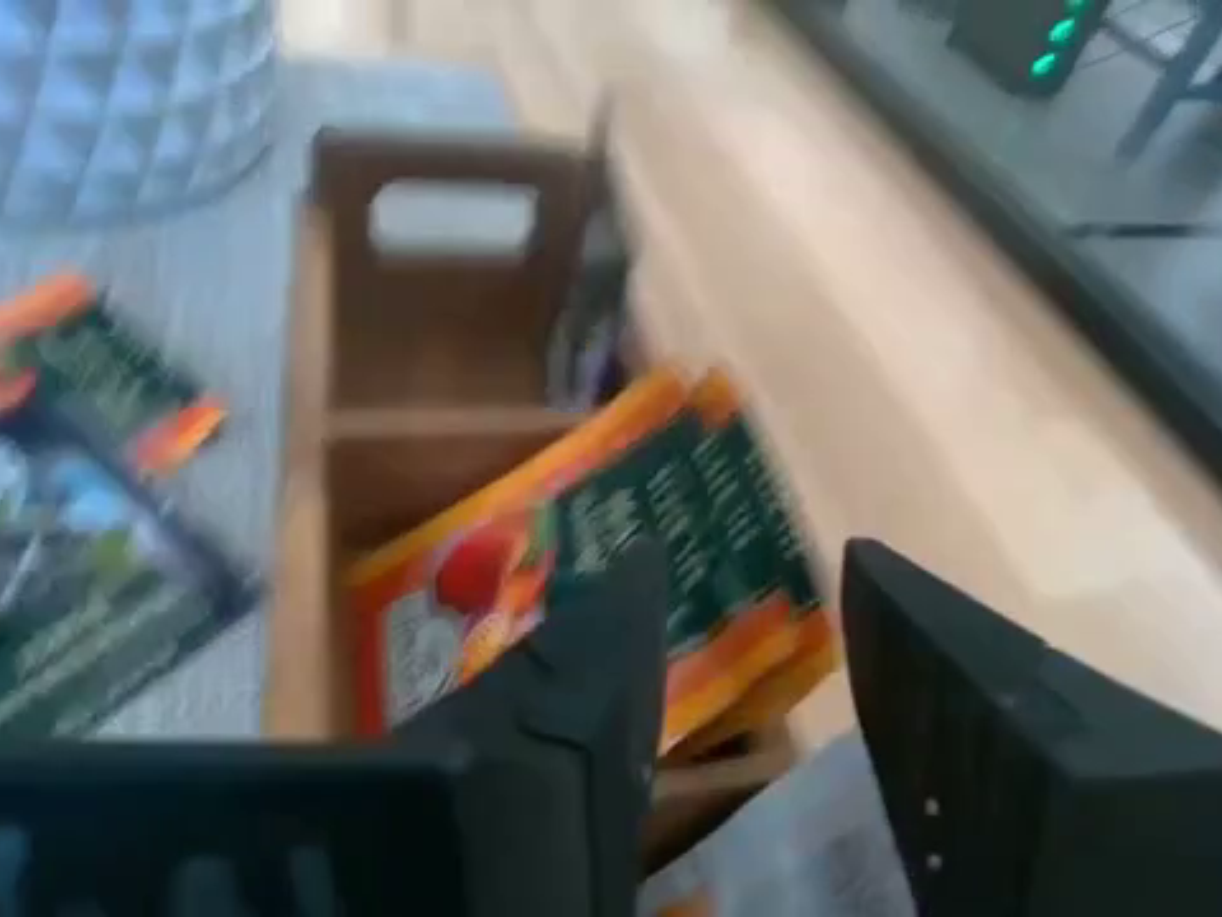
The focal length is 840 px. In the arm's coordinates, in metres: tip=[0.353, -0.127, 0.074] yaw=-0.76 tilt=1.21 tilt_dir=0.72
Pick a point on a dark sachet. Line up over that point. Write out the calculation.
Dark sachet: pixel (594, 284)
Spot straight below the gripper: (699, 699)
Offset right in the picture ≈ -0.024 m
Offset up in the picture ≈ 0.103 m
Picture right, in the arm's axes = (cos(yaw), sin(yaw)) = (cos(-0.76), sin(-0.76)) = (0.725, -0.689)
Picture up, in the arm's axes = (-sin(yaw), cos(yaw)) = (0.689, 0.725)
Move = offset right × picture right + offset up × picture up = -0.024 × (0.725, -0.689) + 0.103 × (0.689, 0.725) = (0.054, 0.091) m
New position = tip + move = (0.353, -0.127) + (0.054, 0.091) = (0.407, -0.036) m
Distance to move = √(0.054² + 0.091²) = 0.106 m
Lined up to begin with (within 0.02 m)? 0.106 ≥ 0.02, so no
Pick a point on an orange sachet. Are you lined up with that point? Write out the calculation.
Orange sachet: pixel (719, 520)
Spot straight below the gripper: (699, 699)
Offset right in the picture ≈ 0.001 m
Offset up in the picture ≈ 0.028 m
Picture right, in the arm's axes = (cos(yaw), sin(yaw)) = (cos(-0.76), sin(-0.76)) = (0.725, -0.689)
Picture up, in the arm's axes = (-sin(yaw), cos(yaw)) = (0.689, 0.725)
Move = offset right × picture right + offset up × picture up = 0.001 × (0.725, -0.689) + 0.028 × (0.689, 0.725) = (0.020, 0.020) m
New position = tip + move = (0.353, -0.127) + (0.020, 0.020) = (0.373, -0.107) m
Distance to move = √(0.020² + 0.020²) = 0.028 m
Lined up (within 0.02 m)? 0.028 ≥ 0.02, so no
